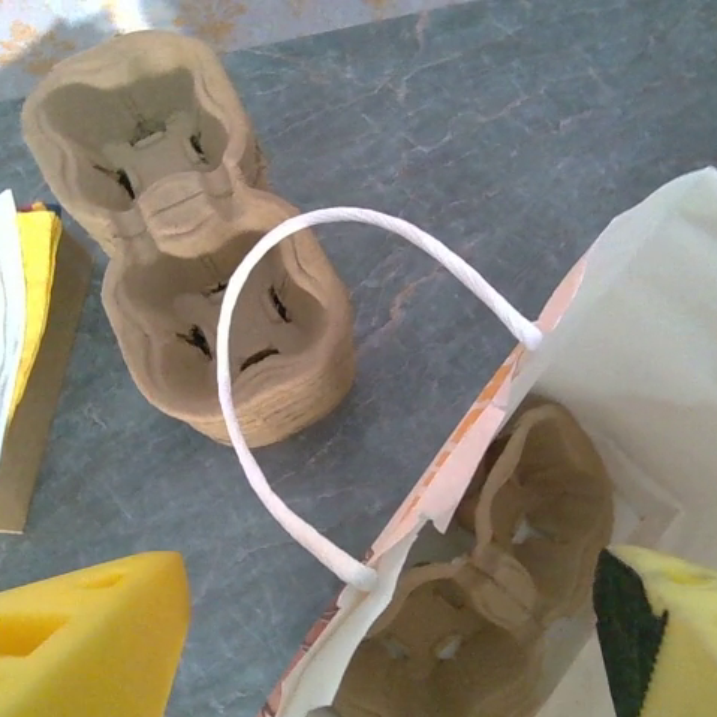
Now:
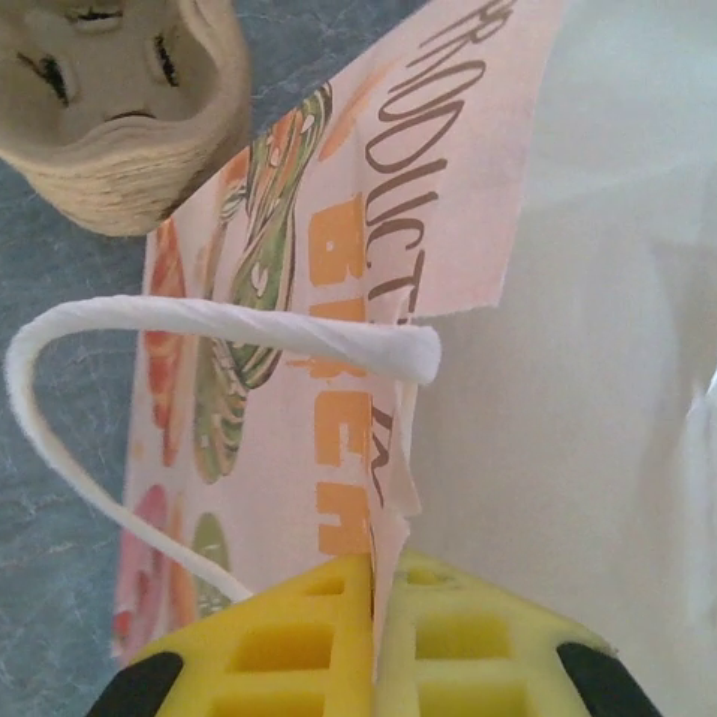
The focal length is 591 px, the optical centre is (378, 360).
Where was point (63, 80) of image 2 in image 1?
[205, 340]
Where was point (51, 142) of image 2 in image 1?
[208, 394]
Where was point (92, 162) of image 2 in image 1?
[243, 404]
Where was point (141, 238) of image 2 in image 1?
[276, 444]
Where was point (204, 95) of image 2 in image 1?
[316, 328]
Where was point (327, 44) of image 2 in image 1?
[393, 240]
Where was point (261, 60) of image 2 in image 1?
[343, 269]
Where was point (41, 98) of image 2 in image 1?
[193, 360]
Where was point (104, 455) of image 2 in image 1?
[274, 646]
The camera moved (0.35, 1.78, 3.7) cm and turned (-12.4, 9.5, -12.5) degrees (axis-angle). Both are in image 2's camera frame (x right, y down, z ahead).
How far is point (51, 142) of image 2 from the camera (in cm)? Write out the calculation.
Match in image 1: (208, 394)
Lens distortion: small
With the camera's turn undone = (208, 394) rotated by (12.4, -9.5, 12.5) degrees = (102, 211)
Parallax in y = 211 - 142 = 69 px
Pixels from centre = 211 - 360 = -149 px
Depth = (focal length * move down - pixels from centre * move ahead) / parallax = (591 * 1.78 - (-149) * 3.7) / 69 = (1051.98 - (-551.3)) / 69 = 1603.28 / 69 = 23.2 cm
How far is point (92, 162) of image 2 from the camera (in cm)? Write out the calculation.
Match in image 1: (243, 404)
Lens distortion: small
With the camera's turn undone = (243, 404) rotated by (12.4, -9.5, 12.5) degrees = (140, 231)
Parallax in y = 231 - 162 = 69 px
Pixels from centre = 231 - 360 = -129 px
Depth = (focal length * move down - pixels from centre * move ahead) / parallax = (591 * 1.78 - (-129) * 3.7) / 69 = (1051.98 - (-477.3)) / 69 = 1529.28 / 69 = 22.2 cm
